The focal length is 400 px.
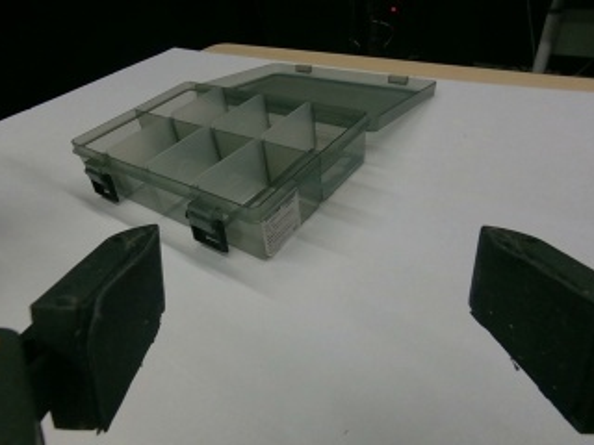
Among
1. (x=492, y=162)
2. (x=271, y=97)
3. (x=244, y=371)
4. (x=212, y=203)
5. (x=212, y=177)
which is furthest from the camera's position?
(x=271, y=97)

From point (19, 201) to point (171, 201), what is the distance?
16.0 cm

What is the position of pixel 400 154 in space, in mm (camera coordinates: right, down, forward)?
(80, -53, 317)

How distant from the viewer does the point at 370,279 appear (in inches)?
8.80

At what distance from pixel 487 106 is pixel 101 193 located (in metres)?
0.336

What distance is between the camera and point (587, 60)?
4.633 ft

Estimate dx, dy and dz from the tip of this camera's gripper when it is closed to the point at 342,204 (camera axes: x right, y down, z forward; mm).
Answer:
(26, -20, 165)

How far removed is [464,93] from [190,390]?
355mm

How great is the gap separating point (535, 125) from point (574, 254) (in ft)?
0.493

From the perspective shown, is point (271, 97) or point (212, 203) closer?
point (212, 203)

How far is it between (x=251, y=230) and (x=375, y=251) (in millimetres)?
74

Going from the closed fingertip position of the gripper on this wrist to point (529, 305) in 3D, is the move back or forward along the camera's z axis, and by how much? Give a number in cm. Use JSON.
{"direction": "back", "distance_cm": 3.4}

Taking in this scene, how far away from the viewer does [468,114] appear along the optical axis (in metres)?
0.355

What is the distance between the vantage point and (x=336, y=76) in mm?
446

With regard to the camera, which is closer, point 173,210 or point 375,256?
point 375,256

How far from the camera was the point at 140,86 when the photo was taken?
0.509 meters

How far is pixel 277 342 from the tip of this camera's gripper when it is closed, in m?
0.101

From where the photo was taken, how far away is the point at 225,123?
0.312 meters

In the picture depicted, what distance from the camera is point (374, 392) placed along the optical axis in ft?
0.573

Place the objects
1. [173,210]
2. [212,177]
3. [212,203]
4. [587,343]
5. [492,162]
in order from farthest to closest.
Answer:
1. [492,162]
2. [173,210]
3. [212,177]
4. [212,203]
5. [587,343]

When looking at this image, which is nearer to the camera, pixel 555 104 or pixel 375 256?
pixel 375 256

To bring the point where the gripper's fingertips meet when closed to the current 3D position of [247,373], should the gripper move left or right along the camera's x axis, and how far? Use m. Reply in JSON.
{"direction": "left", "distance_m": 0.027}

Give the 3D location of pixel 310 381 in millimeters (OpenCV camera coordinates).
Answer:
(6, 71, 181)

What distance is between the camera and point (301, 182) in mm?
237

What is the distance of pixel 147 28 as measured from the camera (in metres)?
0.990

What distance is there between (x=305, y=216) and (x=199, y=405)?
5.12 inches

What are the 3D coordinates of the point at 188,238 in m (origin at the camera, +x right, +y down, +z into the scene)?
(-0.073, 0.011, 0.266)
